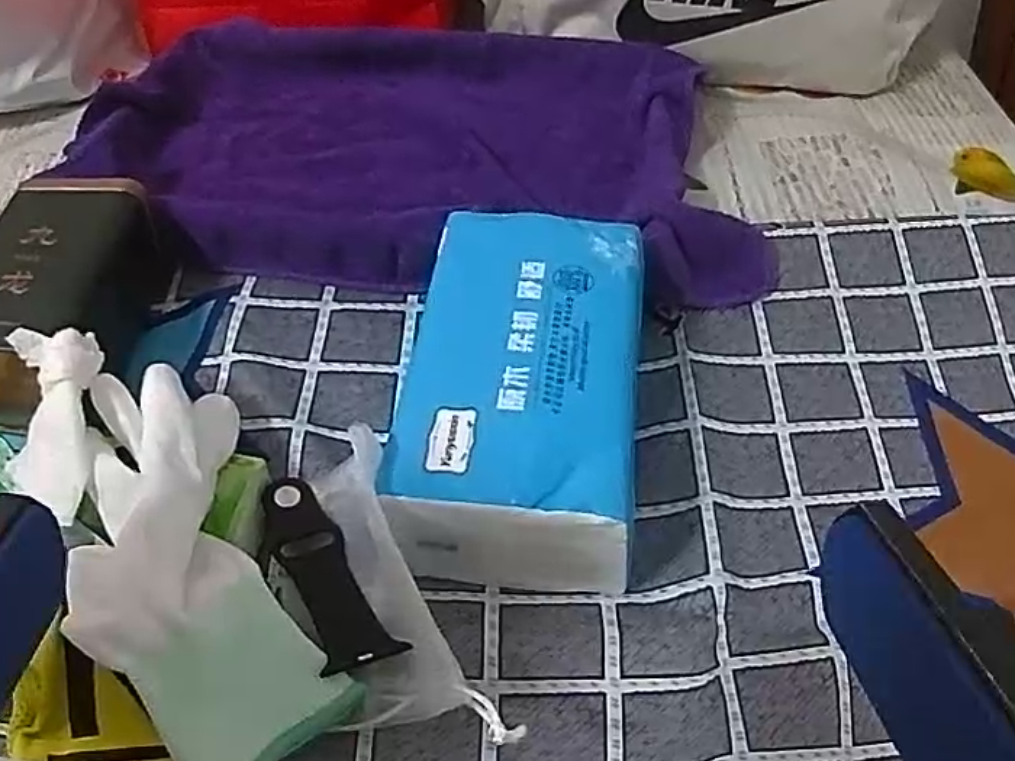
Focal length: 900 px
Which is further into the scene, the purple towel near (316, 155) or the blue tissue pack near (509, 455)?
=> The purple towel, I'd say.
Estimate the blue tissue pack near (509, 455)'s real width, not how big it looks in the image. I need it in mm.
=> Something like 86 millimetres.
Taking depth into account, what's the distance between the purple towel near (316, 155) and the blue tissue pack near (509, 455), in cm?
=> Close to 28.5 centimetres.
